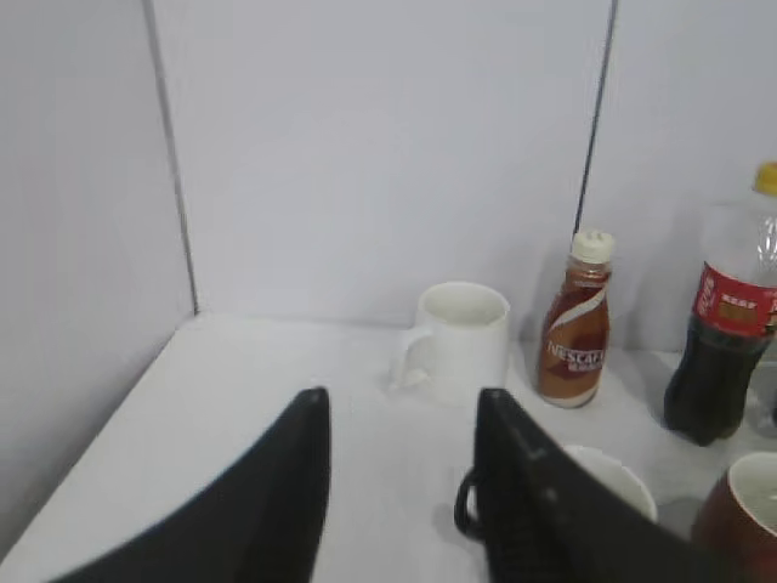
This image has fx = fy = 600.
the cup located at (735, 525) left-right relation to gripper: right
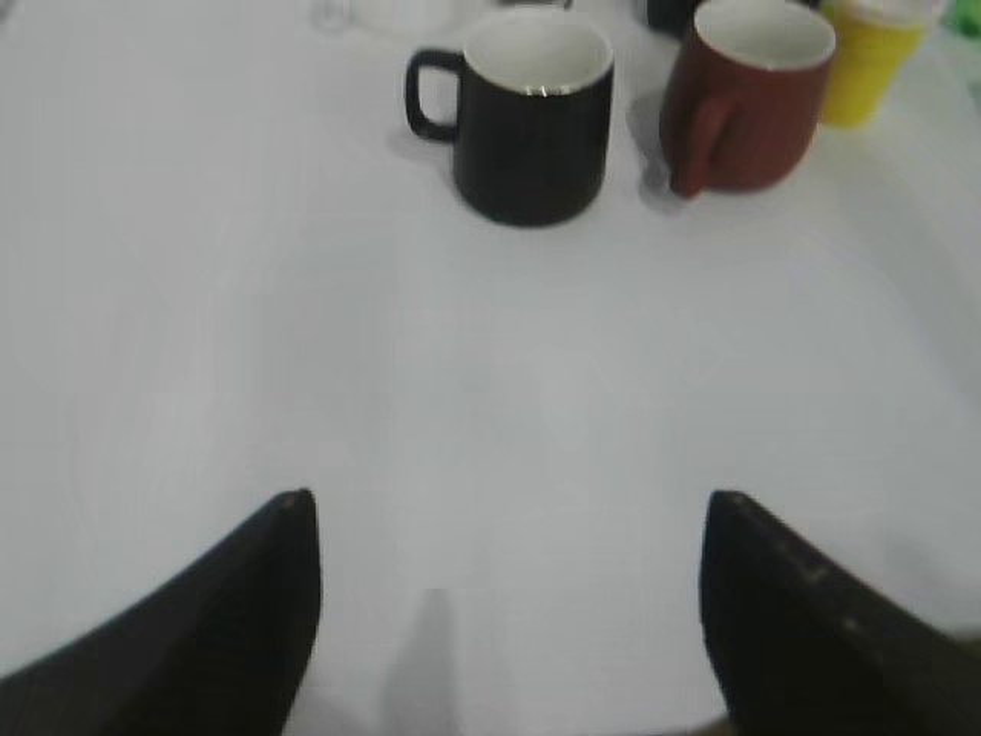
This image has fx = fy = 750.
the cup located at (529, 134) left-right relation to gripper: right
